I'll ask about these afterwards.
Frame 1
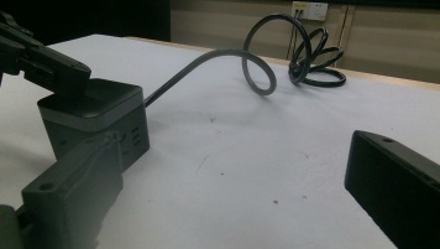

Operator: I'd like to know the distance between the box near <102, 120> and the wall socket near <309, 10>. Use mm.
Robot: 1396 mm
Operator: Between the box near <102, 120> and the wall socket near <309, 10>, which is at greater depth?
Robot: the wall socket
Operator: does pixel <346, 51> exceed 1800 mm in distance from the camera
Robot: nope
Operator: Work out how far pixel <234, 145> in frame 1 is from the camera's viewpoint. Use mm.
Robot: 244 mm
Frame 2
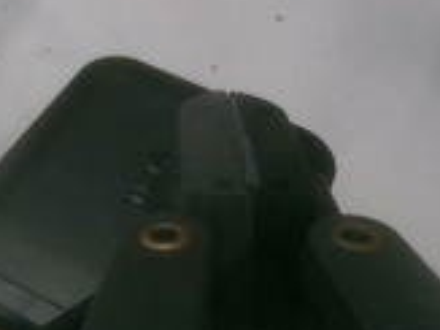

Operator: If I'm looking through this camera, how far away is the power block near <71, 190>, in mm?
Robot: 106 mm
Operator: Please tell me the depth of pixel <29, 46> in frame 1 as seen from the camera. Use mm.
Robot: 171 mm
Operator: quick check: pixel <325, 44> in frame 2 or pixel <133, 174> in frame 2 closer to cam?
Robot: pixel <133, 174> in frame 2
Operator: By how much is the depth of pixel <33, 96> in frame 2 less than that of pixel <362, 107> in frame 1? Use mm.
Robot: 121 mm
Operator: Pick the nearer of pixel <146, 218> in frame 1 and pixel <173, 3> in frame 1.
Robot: pixel <146, 218> in frame 1
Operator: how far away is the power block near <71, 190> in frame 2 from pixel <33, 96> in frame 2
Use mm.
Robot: 101 mm
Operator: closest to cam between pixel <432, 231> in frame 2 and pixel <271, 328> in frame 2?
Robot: pixel <271, 328> in frame 2
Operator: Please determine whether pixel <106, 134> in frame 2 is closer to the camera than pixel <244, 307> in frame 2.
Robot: nope
